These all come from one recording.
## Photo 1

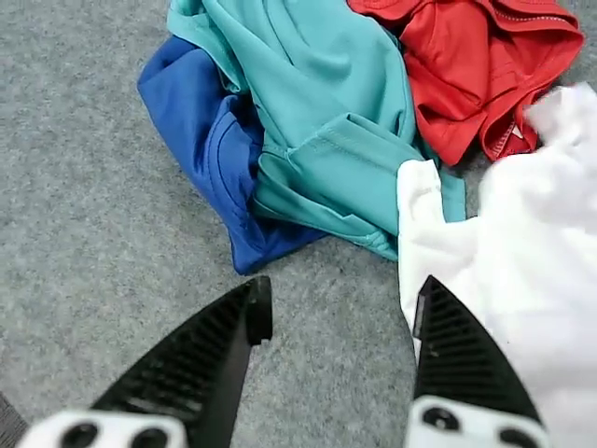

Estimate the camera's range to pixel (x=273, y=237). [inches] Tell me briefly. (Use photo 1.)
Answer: Roughly 10.6 in.
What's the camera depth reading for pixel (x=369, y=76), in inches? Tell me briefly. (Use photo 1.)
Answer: Roughly 10.1 in from the viewpoint.
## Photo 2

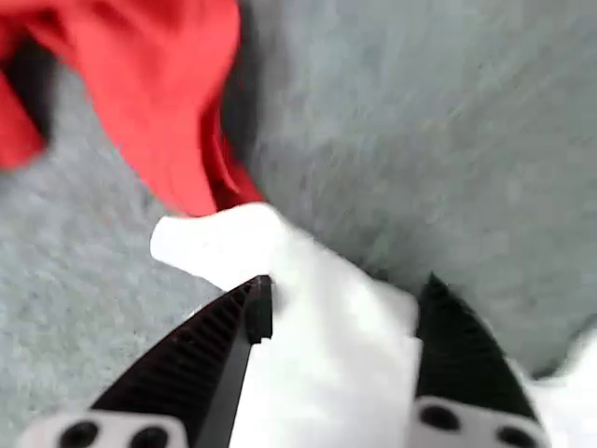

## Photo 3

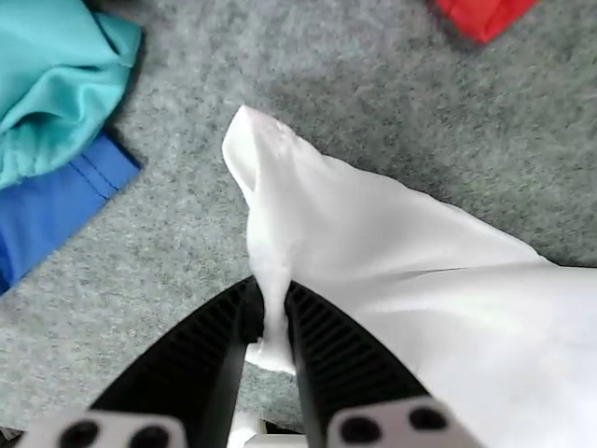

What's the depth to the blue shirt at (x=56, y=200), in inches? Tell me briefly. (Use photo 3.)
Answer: Depth: 6.4 in.
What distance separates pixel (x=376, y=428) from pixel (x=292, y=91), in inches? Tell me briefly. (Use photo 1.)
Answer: Best guess: 7.8 in.
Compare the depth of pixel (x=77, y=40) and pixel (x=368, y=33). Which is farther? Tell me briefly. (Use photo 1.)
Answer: Pixel (x=77, y=40), by depth.
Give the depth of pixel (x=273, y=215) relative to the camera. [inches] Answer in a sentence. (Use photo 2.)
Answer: That's 5.8 in.
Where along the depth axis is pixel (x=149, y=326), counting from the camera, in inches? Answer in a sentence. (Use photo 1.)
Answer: The camera is 10.6 in from pixel (x=149, y=326).
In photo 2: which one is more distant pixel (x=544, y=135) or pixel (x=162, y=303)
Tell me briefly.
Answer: Pixel (x=162, y=303).
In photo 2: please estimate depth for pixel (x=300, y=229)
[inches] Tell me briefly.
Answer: Looks like 6.1 in.
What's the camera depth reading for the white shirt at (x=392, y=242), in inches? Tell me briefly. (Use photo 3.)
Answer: Maybe 6.2 in.
